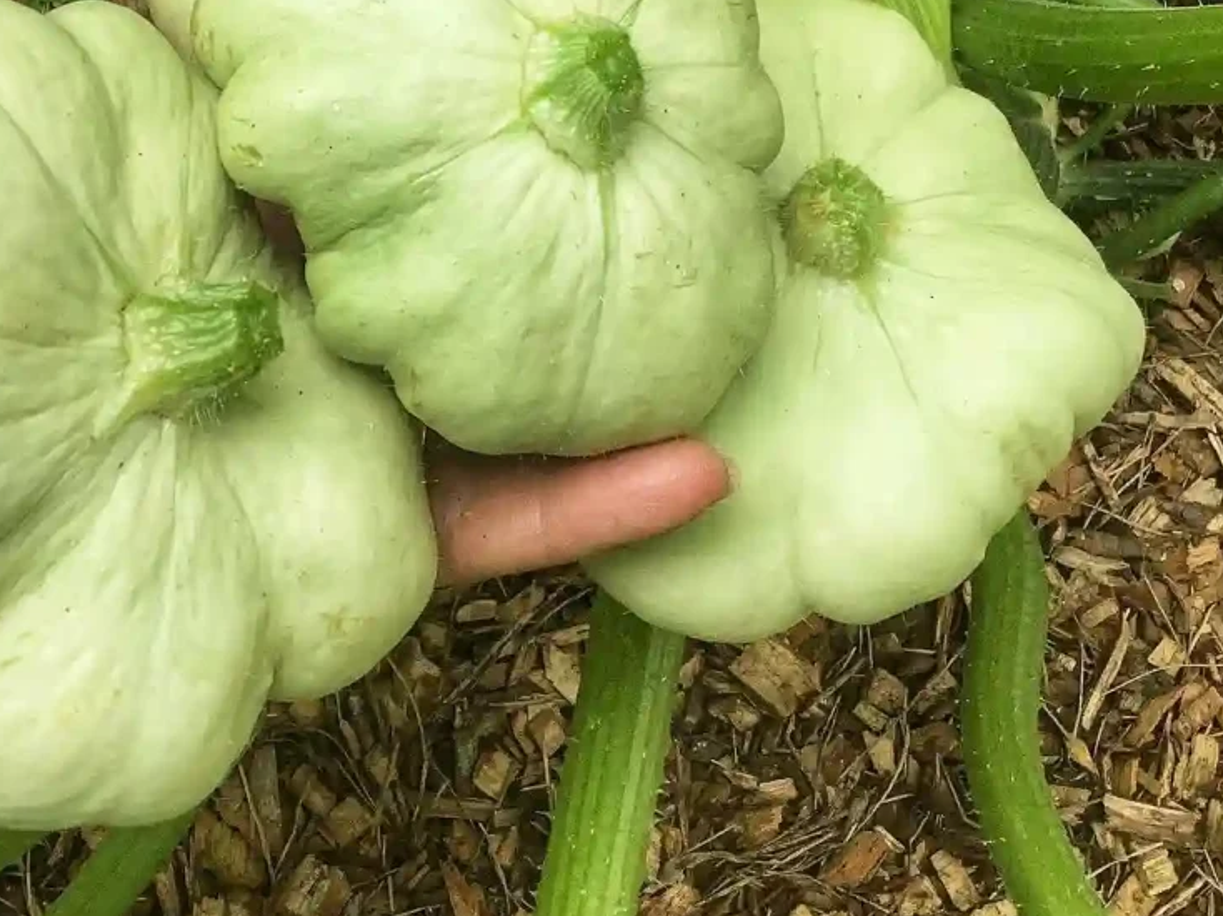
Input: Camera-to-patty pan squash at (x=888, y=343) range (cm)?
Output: 43
